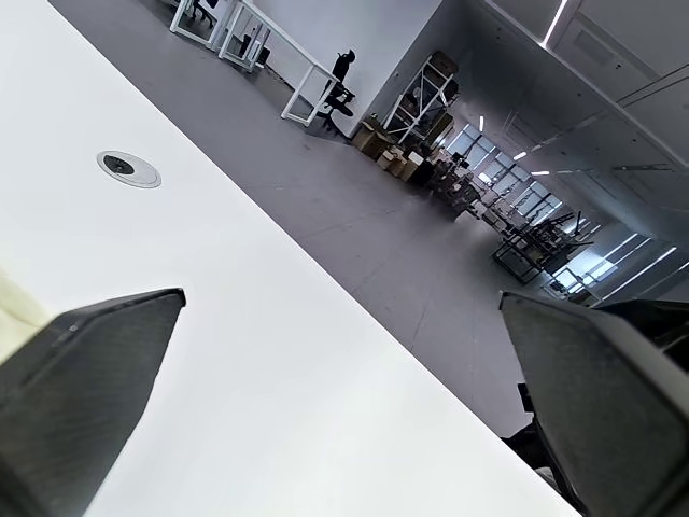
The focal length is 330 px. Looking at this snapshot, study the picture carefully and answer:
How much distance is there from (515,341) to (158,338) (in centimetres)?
9.7

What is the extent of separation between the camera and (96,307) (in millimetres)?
66

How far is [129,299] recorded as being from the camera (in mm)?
74

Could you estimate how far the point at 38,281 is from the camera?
0.681 feet

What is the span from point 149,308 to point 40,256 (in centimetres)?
21.2

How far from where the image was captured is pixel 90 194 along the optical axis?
11.32 inches

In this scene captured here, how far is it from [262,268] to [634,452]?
0.343 meters

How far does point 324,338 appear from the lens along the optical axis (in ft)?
1.130

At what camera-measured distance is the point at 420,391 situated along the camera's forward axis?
384 millimetres

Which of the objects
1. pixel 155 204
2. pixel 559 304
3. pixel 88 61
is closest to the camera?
pixel 559 304

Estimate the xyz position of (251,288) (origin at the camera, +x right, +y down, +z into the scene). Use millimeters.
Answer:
(-93, 11, 329)

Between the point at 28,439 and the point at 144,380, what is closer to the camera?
the point at 28,439

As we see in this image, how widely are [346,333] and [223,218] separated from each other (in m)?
0.197

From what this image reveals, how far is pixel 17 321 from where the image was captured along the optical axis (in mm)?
183

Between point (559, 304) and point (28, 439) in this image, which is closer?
point (28, 439)

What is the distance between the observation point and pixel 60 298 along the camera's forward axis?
20.9cm

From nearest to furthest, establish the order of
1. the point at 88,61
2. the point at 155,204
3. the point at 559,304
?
the point at 559,304 → the point at 155,204 → the point at 88,61

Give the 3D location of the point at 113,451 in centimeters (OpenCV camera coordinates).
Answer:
(-4.7, 3.6, 6.7)

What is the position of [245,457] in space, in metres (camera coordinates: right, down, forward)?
(-0.064, 0.117, 0.213)

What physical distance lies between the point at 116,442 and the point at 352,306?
36.2 cm

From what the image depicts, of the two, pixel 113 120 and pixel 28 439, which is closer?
pixel 28 439

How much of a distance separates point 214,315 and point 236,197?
0.705 ft

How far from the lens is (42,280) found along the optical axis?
0.209 metres
